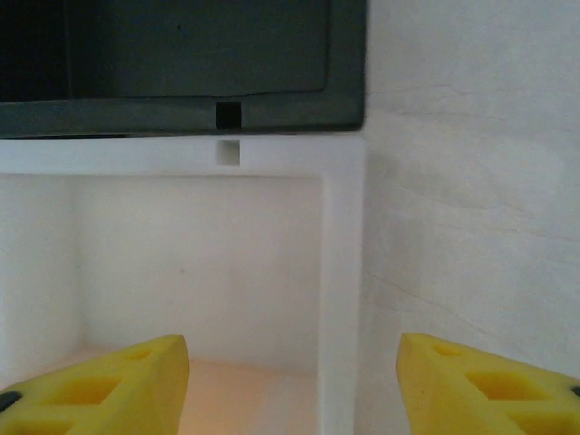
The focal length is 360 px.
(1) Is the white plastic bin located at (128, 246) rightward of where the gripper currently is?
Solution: no
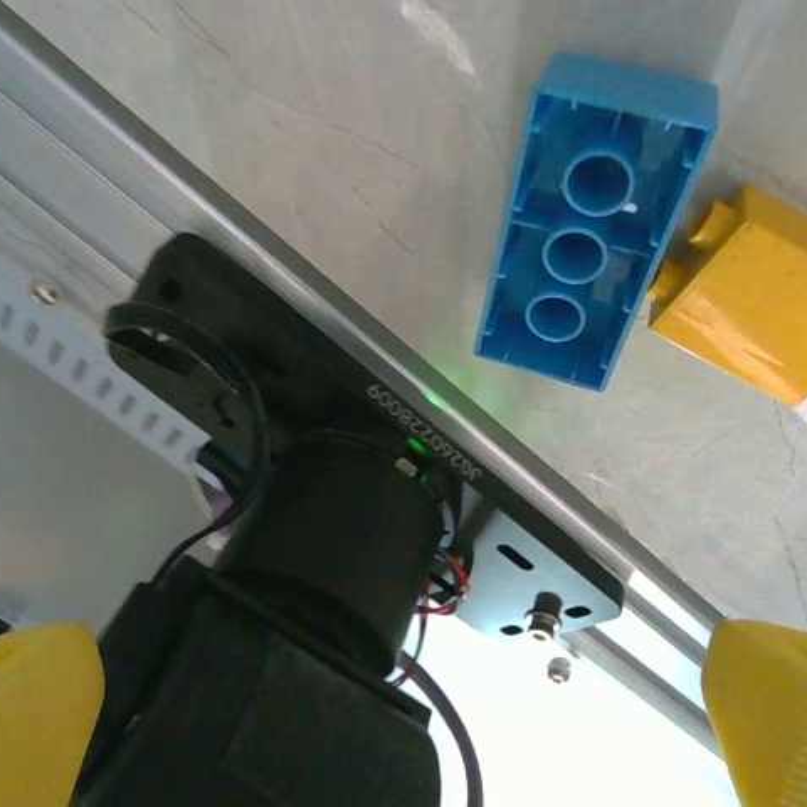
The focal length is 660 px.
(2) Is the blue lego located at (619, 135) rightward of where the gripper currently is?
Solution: yes
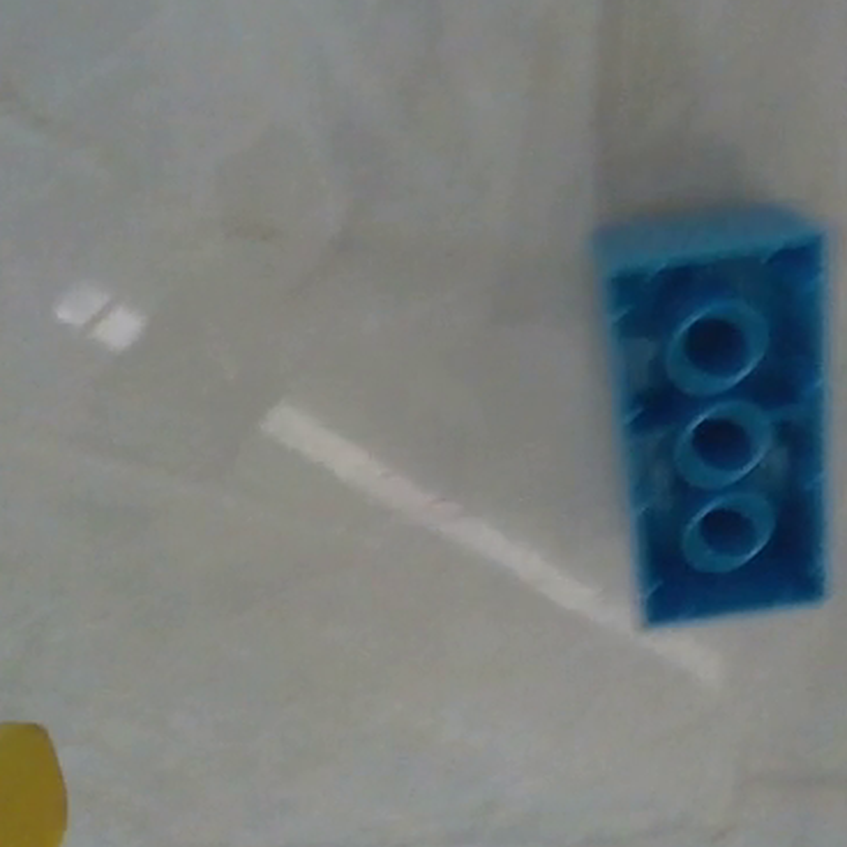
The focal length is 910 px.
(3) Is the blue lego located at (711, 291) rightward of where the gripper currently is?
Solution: yes
